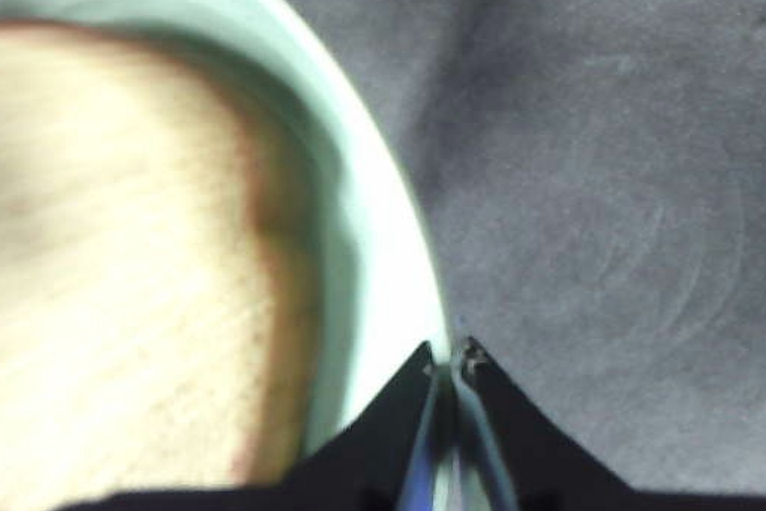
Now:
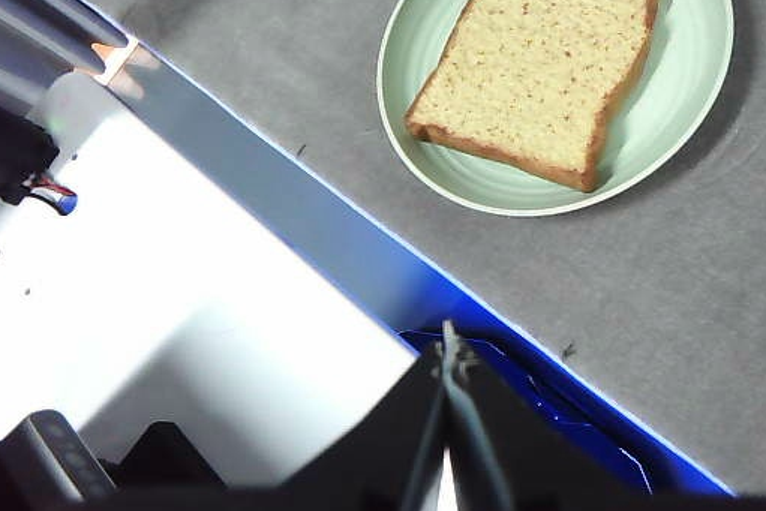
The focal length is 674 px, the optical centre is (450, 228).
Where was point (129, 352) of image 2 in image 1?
out of view
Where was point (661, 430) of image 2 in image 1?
out of view
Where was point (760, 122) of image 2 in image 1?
[726, 266]
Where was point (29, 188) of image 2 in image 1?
out of view
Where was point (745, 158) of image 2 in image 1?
[712, 316]
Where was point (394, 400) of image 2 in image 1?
on the gripper
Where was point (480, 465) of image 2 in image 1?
on the gripper
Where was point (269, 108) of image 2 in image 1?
hidden
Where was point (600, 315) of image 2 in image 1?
out of view
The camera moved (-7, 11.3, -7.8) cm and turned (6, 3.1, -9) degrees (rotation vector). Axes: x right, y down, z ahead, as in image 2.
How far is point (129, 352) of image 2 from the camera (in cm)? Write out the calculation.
In image 1: out of view, so can't triangulate
Estimated depth: about 43.8 cm
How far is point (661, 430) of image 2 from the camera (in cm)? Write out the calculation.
In image 1: out of view, so can't triangulate
Estimated depth: about 32.5 cm
